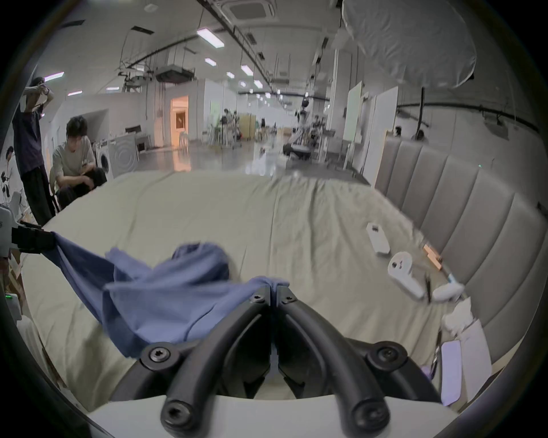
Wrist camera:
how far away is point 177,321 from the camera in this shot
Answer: Point 177,321 sits about 17.5 cm away.
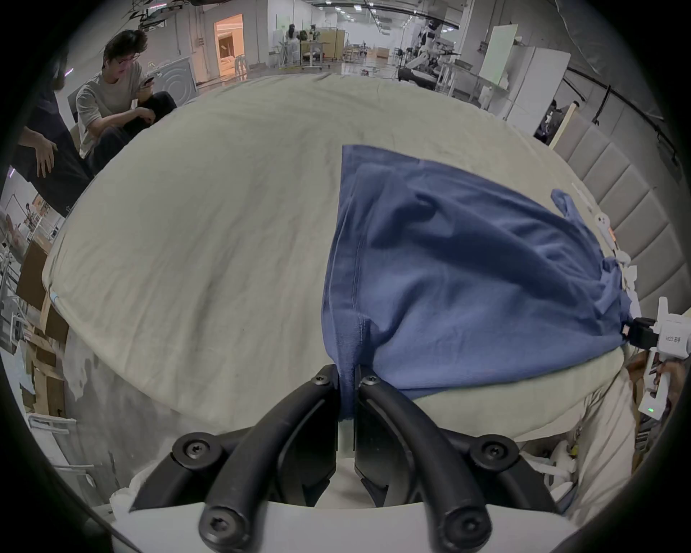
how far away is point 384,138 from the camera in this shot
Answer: Point 384,138 sits about 26.3 cm away.
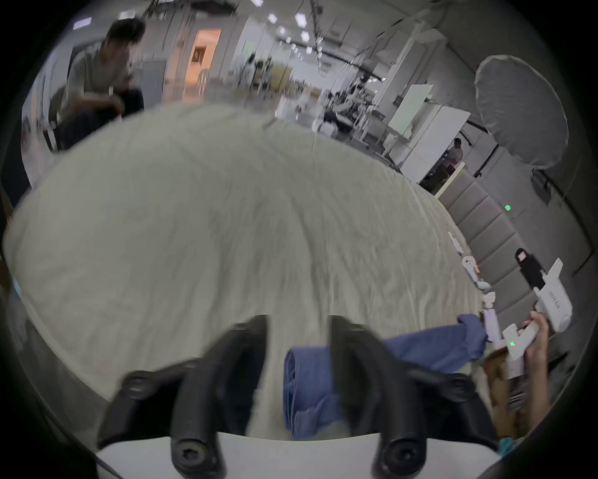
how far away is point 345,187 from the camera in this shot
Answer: Point 345,187 sits about 48.2 cm away.
